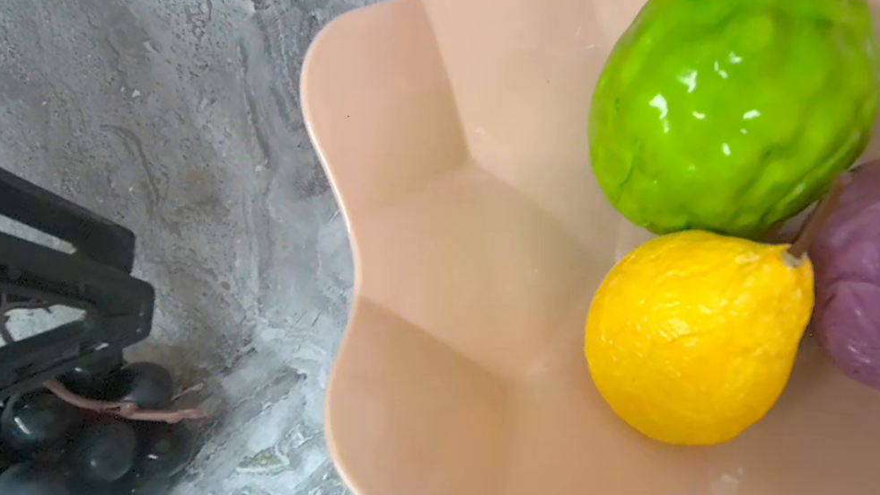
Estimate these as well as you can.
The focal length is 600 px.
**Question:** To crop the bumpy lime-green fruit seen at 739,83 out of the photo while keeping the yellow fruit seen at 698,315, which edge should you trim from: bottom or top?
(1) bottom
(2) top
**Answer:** 2

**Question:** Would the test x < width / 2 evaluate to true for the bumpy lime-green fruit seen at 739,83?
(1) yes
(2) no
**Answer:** 2

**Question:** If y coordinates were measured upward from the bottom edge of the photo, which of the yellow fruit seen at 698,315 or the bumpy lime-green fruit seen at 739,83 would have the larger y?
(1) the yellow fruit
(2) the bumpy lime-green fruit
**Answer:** 2

